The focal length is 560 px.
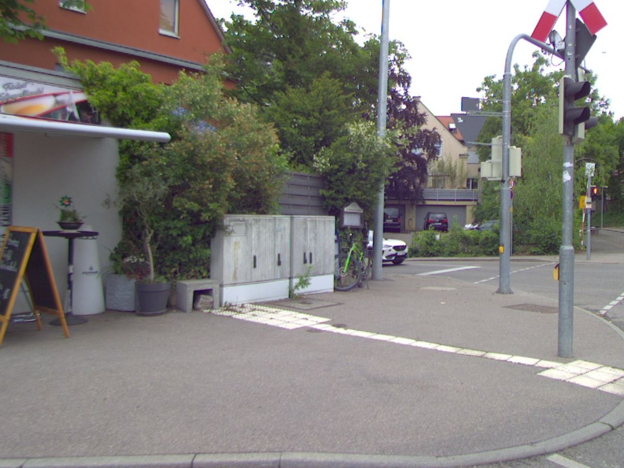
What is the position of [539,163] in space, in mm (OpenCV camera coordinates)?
(10880, -3242, 25839)

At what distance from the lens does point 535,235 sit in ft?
83.1

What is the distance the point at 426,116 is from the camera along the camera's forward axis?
178ft

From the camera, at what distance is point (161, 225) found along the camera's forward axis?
333 inches

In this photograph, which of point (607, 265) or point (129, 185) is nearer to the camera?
point (129, 185)

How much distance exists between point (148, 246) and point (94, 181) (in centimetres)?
121

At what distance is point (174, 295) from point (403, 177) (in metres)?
36.3

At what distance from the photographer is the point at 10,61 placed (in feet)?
25.5

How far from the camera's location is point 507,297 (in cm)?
1089

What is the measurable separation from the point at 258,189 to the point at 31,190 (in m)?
3.34

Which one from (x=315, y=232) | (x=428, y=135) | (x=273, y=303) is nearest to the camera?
(x=273, y=303)

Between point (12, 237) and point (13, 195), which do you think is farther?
point (13, 195)

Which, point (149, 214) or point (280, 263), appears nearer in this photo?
point (149, 214)

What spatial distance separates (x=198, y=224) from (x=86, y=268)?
162 cm

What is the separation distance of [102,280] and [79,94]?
2.59 m

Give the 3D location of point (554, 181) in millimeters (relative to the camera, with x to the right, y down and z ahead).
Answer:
(11621, -2429, 25937)

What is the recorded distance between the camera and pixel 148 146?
28.2ft

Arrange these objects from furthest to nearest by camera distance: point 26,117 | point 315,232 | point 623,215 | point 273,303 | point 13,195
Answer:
point 623,215
point 315,232
point 273,303
point 13,195
point 26,117

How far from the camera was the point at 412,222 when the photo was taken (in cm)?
4859

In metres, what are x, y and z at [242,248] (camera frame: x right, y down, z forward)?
(-1.07, 0.22, 8.93)

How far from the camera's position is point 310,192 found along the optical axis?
443 inches

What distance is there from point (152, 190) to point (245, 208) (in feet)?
6.59

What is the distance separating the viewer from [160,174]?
823cm
